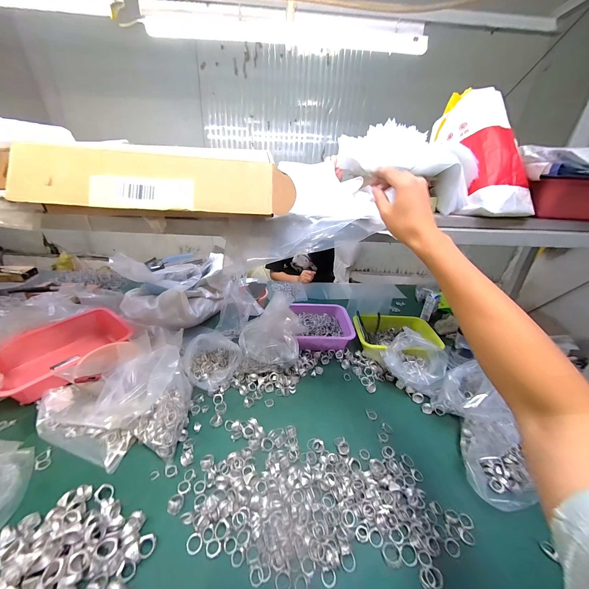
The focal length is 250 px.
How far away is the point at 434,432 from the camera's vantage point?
595mm

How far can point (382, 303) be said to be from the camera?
0.937 metres

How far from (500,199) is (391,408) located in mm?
536

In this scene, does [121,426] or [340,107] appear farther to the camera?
[340,107]

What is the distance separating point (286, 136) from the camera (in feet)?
6.309

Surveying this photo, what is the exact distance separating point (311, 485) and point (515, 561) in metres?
0.337

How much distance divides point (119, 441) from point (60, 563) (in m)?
0.198

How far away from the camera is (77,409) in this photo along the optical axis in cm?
58.8

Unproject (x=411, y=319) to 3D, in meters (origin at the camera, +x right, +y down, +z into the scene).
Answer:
(0.427, 0.092, 0.910)

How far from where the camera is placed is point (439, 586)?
36.6 cm

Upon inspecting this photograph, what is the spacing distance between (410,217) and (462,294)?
0.365 ft

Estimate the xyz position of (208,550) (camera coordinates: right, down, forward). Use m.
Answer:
(-0.137, 0.406, 0.395)

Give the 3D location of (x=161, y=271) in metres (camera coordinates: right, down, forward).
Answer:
(-0.499, -0.087, 0.932)

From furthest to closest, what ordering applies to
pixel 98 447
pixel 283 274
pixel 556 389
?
pixel 283 274 → pixel 98 447 → pixel 556 389

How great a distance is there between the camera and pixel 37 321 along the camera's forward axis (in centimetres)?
73.1

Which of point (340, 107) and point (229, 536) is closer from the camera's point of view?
point (229, 536)

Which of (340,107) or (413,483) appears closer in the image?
(413,483)

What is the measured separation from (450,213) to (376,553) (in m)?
0.642

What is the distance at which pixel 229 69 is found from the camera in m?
1.691

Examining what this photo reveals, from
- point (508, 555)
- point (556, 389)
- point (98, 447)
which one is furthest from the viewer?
point (98, 447)

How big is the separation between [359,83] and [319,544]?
7.815 ft

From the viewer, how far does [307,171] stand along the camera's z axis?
2.189ft

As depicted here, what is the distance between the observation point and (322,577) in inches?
14.64
